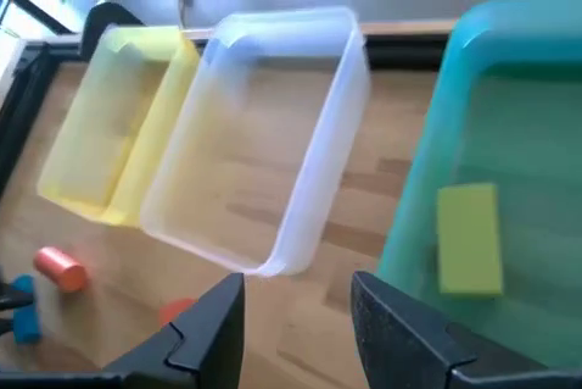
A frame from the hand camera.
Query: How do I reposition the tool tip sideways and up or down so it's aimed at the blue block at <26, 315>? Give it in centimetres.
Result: 27.6 cm left / 19.6 cm down
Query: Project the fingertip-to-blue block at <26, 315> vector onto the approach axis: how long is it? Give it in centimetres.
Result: 27.7 cm
